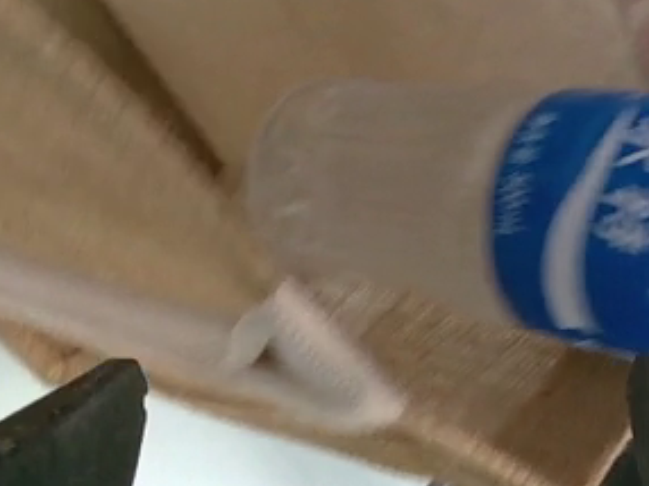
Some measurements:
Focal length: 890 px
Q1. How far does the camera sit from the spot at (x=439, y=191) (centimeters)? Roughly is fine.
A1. Looks like 22 cm.

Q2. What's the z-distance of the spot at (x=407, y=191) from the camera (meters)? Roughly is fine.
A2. About 0.23 m.

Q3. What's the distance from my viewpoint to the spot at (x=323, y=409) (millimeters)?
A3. Maybe 167 mm.

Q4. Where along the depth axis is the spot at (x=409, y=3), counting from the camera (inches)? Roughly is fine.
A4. 12 in, roughly.

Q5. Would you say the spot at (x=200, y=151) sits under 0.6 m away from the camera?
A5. yes

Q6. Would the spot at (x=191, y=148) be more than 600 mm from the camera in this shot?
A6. no

